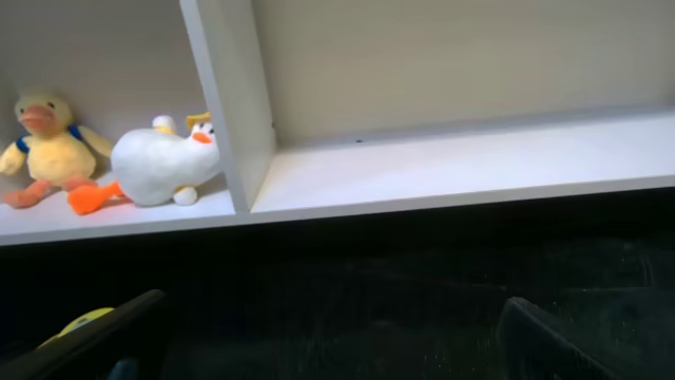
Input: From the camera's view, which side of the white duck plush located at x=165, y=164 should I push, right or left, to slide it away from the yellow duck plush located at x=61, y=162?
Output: left
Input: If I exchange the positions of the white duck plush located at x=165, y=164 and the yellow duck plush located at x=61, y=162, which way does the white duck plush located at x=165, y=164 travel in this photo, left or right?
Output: left
